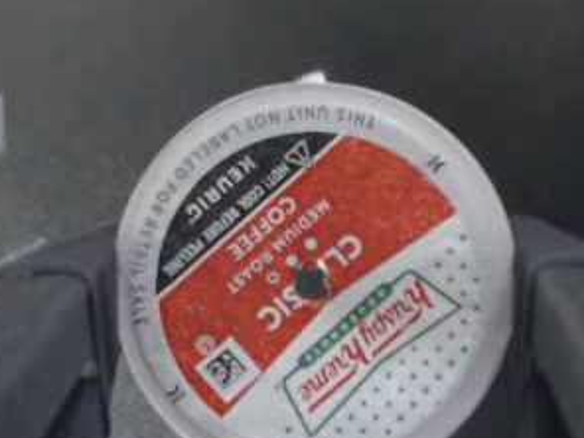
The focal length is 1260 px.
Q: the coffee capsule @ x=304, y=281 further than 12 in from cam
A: nope
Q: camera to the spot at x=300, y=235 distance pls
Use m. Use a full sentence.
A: Measured from the camera, the spot at x=300, y=235 is 0.122 m away.
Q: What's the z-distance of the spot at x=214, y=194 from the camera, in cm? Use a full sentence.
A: The spot at x=214, y=194 appears at a camera distance of 12.4 cm.
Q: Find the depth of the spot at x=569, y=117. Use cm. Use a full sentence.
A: The range from the camera to the spot at x=569, y=117 is 35.8 cm.
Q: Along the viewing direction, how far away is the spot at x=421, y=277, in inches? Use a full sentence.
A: In this image, the depth of the spot at x=421, y=277 is roughly 4.7 in.
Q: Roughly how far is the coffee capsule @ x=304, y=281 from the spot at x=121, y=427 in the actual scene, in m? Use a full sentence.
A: The direct distance between the coffee capsule @ x=304, y=281 and the spot at x=121, y=427 works out to 0.226 m.
